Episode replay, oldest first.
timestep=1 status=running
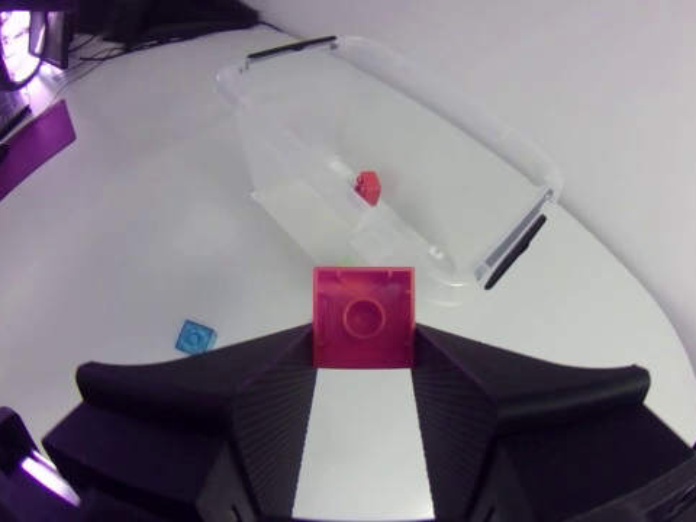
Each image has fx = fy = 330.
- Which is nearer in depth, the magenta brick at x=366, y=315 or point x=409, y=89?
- The magenta brick at x=366, y=315
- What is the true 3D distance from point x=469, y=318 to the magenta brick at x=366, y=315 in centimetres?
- 28.5 cm
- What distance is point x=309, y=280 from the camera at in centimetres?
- 35.3 cm
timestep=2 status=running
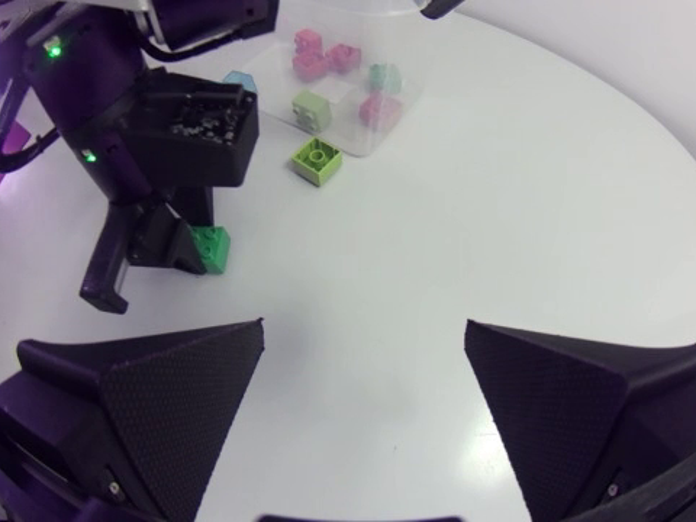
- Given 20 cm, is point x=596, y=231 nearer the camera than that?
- No
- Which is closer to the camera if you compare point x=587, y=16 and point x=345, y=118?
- Point x=345, y=118
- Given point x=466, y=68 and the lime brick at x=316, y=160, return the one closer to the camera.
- The lime brick at x=316, y=160
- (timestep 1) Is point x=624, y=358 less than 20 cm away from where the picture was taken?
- No
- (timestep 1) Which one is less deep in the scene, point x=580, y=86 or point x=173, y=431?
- Point x=173, y=431
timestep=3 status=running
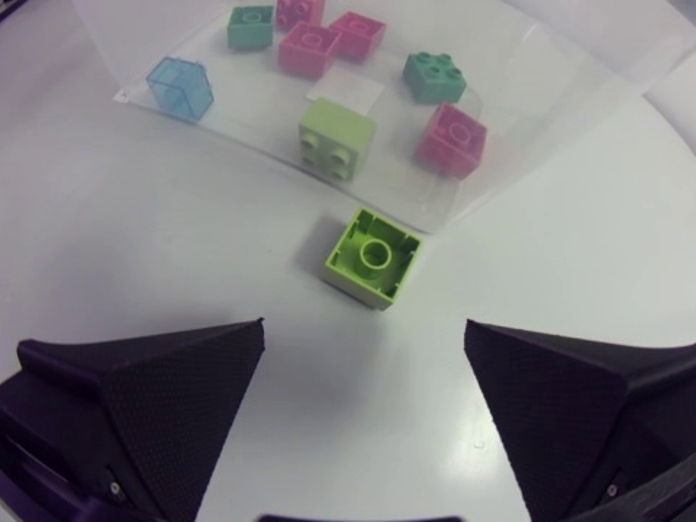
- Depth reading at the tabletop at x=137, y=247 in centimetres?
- 14.3 cm
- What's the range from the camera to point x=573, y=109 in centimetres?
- 6.4 cm
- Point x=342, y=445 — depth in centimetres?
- 12.9 cm
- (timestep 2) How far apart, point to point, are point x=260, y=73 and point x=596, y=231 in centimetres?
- 36.4 cm
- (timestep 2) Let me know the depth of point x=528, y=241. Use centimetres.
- 26.4 cm
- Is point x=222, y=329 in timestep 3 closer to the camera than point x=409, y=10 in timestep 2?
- Yes
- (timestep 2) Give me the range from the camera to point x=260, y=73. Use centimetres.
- 25.8 cm
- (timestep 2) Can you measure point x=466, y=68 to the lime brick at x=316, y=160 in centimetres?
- 25.1 cm
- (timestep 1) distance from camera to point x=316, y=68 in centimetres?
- 31.7 cm
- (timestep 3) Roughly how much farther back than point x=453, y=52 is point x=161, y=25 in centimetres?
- 2.6 cm
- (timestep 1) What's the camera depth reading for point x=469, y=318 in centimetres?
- 35.2 cm
